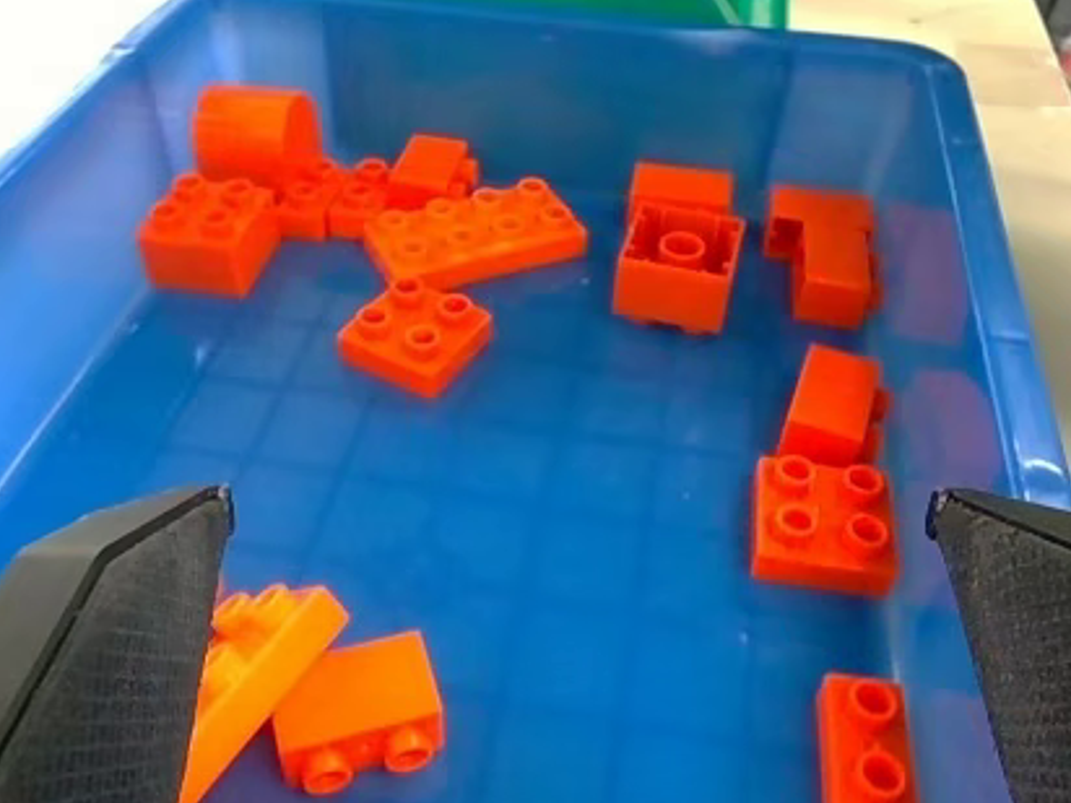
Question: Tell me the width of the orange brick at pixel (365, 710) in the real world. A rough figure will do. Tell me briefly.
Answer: The orange brick at pixel (365, 710): about 0.03 metres.

